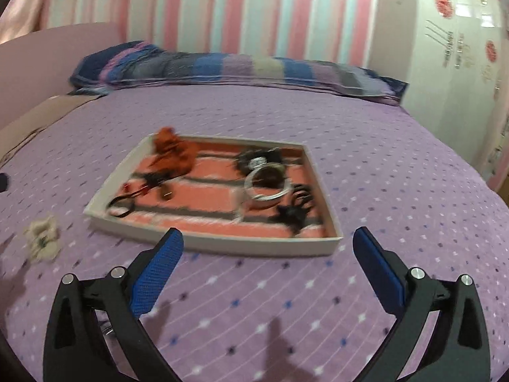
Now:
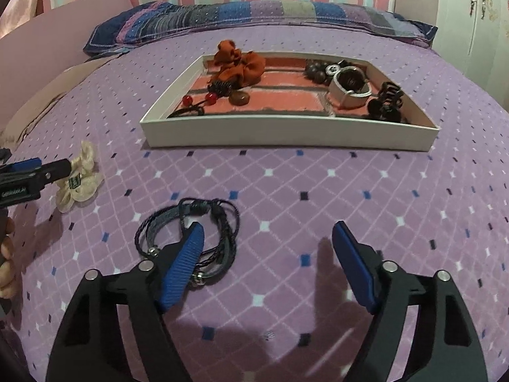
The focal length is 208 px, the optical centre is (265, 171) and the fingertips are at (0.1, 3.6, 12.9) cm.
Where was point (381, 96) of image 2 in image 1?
[291, 199]
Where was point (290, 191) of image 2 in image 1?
[174, 292]
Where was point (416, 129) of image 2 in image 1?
[305, 243]
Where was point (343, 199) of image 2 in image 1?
[213, 305]
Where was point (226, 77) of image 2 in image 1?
[157, 169]
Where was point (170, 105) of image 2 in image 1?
[111, 193]
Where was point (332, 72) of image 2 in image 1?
[255, 166]
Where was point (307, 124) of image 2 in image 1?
[195, 239]
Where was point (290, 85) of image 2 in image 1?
[215, 177]
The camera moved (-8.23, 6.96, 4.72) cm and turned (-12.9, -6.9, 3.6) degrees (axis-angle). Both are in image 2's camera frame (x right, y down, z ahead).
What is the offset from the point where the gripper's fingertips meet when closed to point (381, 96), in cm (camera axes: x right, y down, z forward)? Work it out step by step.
Same point in image 1: (291, 199)
Lens distortion: too large to triangulate
Depth ≈ 22.7 cm
Right of the camera ≈ 15.1 cm
Down from the camera ≈ -9.7 cm
Offset = (right, down, depth) − fingertips = (15.1, -9.7, 22.7) − (0.1, 3.6, 12.9) = (15.0, -13.3, 9.8) cm
Between the fingers? no
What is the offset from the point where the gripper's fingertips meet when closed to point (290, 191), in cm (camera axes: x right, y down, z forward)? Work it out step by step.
Same point in image 1: (174, 292)
Lens distortion: too large to triangulate
Depth ≈ 15.9 cm
Right of the camera = (x − centre x) × depth / focal length = (290 − 265) × 15.9 / 208 = 1.9 cm
Down from the camera = (y − centre y) × depth / focal length = (191 − 171) × 15.9 / 208 = 1.5 cm
Offset = (right, down, depth) − fingertips = (1.9, 1.5, 15.9) − (0.1, 3.6, 12.9) = (1.8, -2.1, 3.0) cm
Between the fingers? no
